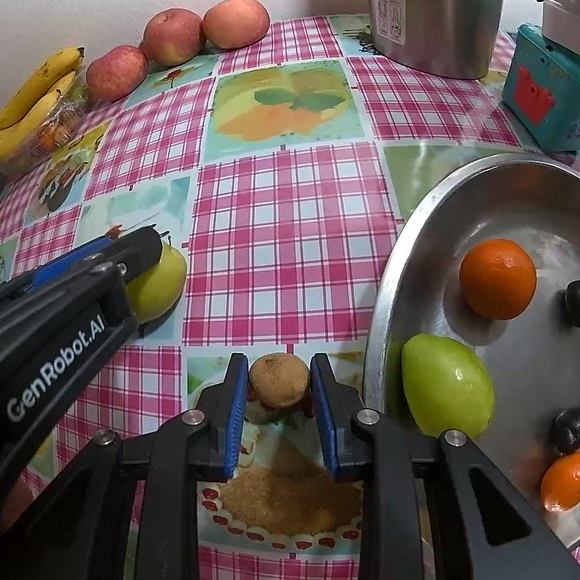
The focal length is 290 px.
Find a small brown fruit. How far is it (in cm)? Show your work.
Position in the image: (278, 382)
Edges: (279, 352), (279, 411)
Size in the image = 411 - 352 = 59 px
Actual size ~ 2.5 cm
Distance from the camera = focal length * actual size / size in the image = 290 * 2.5 / 59 = 12.3 cm
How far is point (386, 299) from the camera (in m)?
0.11
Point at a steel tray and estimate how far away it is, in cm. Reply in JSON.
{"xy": [387, 293], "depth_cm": 11.0}
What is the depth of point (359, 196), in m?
0.16
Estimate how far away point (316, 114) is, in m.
0.18
